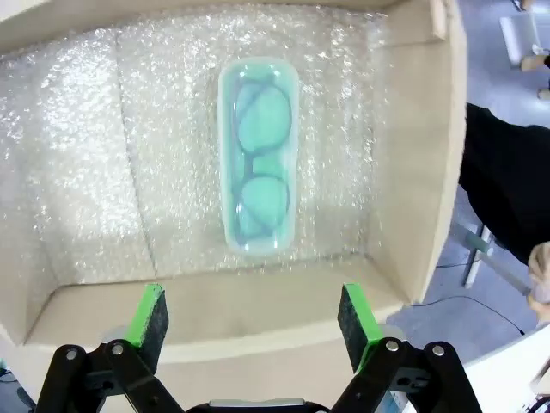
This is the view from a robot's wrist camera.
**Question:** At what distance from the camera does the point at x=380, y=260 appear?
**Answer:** 288 mm

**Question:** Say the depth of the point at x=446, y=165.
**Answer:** 190 mm

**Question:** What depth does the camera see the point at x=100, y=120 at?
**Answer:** 228 mm

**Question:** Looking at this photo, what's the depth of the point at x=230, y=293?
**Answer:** 274 mm

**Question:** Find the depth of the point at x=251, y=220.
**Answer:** 259 mm

